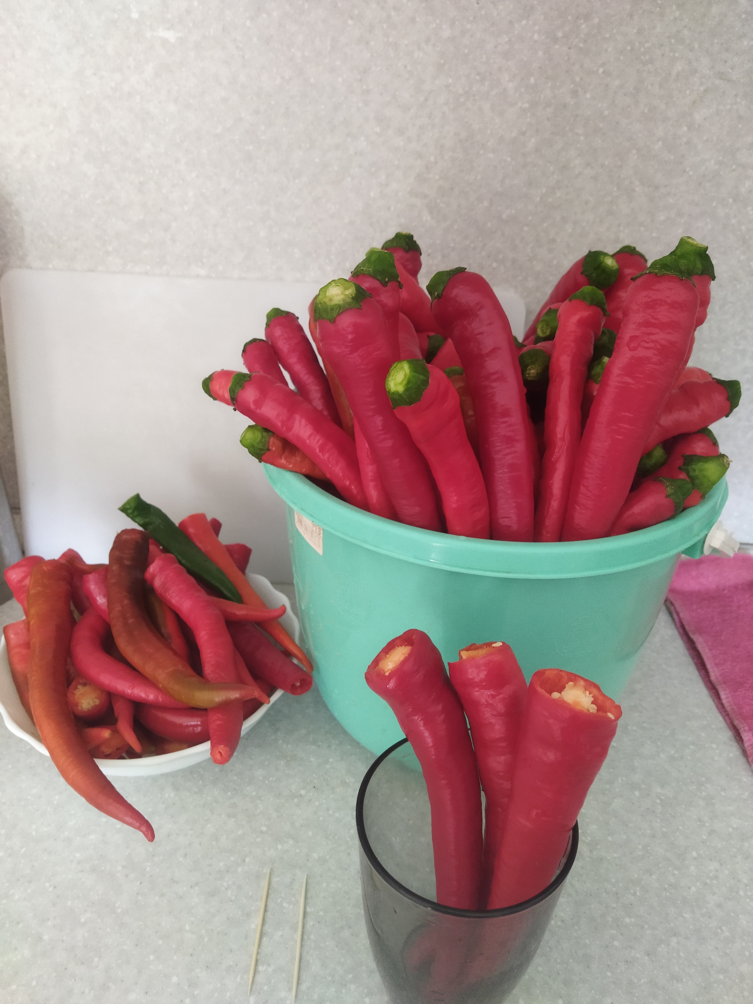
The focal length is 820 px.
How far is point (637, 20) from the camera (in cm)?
47.3
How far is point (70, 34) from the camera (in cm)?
48.6
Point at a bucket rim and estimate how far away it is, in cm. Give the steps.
Location: (497, 552)
Endpoints: (276, 492), (698, 540)
Span in pixels = sqrt((698 - 276)^2 + (540 - 492)^2) = 425 px
Physical span: about 17.2 cm
Distance = focal length * physical span / span in pixels = 820 * 17.2 / 425 = 33.2 cm
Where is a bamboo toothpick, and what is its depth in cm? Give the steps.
Location: (258, 932)
Endpoints: (248, 995), (270, 868)
Span in pixels = sqrt((270 - 248)^2 + (995 - 868)^2) = 129 px
Physical span: about 5.5 cm
Distance = focal length * physical span / span in pixels = 820 * 5.5 / 129 = 35.0 cm
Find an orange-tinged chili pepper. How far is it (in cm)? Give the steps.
Location: (55, 694)
Endpoints: (31, 573), (150, 840)
Span in pixels = sqrt((150 - 31)^2 + (840 - 573)^2) = 292 px
Physical span: about 14.6 cm
Distance = focal length * physical span / span in pixels = 820 * 14.6 / 292 = 41.0 cm
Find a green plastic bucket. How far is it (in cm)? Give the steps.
Location: (470, 593)
Endpoints: (297, 597), (667, 589)
Span in pixels = sqrt((667 - 297)^2 + (597 - 589)^2) = 370 px
Physical span: about 16.0 cm
Distance = focal length * physical span / span in pixels = 820 * 16.0 / 370 = 35.5 cm
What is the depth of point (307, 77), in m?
0.49
